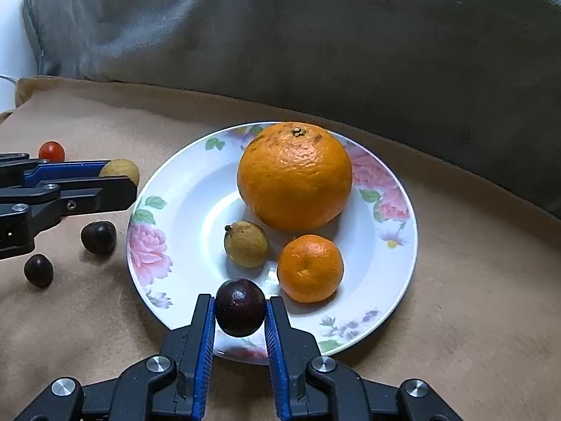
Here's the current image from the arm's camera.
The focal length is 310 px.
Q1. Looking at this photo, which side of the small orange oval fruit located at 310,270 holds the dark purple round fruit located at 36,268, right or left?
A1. left

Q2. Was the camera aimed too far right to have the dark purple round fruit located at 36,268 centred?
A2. yes

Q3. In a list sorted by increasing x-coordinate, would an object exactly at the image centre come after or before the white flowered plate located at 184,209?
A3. after

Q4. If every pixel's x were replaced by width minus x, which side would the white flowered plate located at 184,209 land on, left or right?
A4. right

